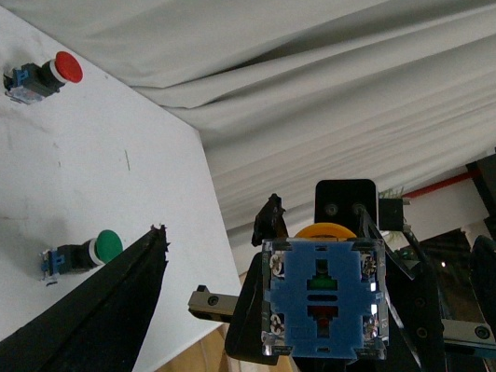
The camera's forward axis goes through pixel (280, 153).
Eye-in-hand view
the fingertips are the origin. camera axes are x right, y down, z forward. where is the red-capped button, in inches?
[-10.0, -4.8, 12.7]

